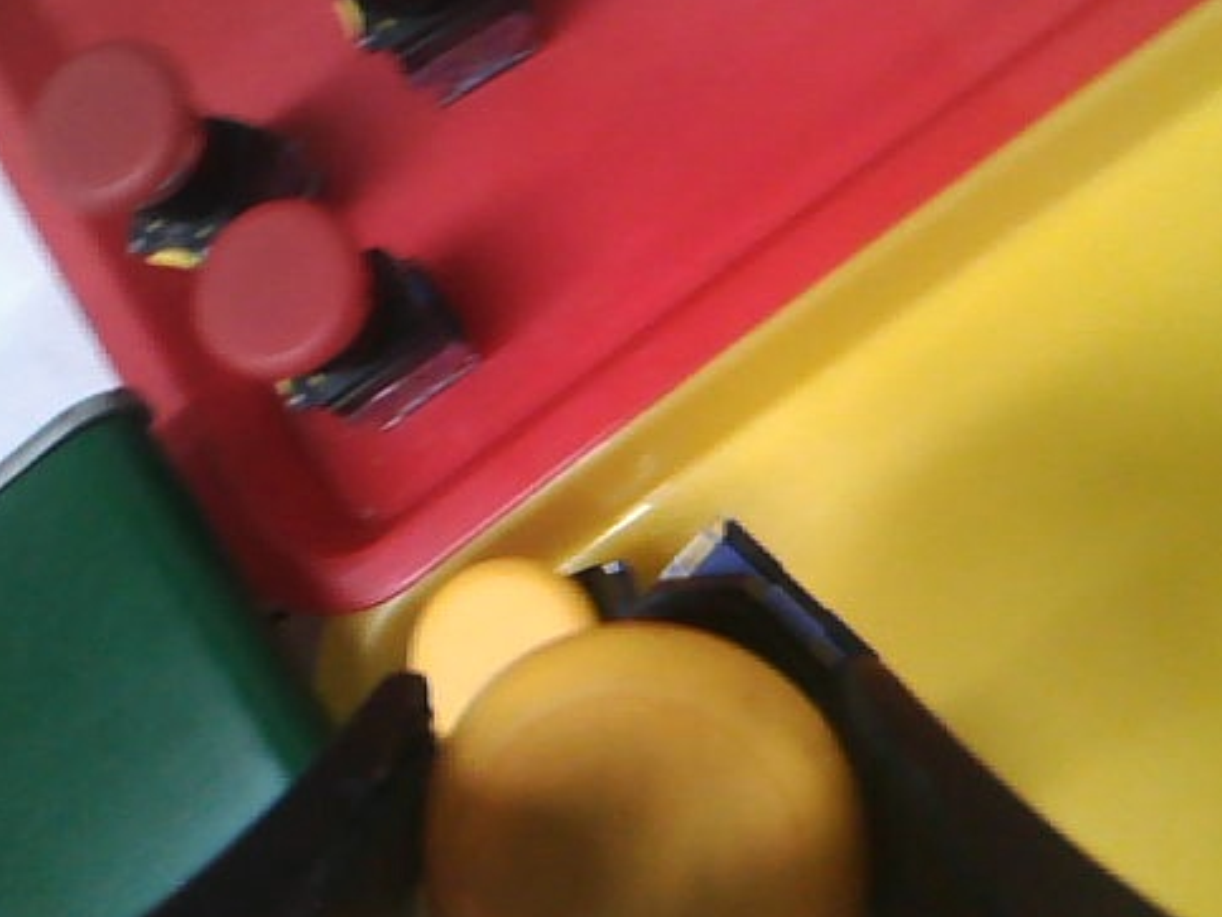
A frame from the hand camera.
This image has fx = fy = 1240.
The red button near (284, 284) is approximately 3.8 centimeters in width.
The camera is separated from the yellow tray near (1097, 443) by 30.3 centimeters.
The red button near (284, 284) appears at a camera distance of 26.2 centimeters.
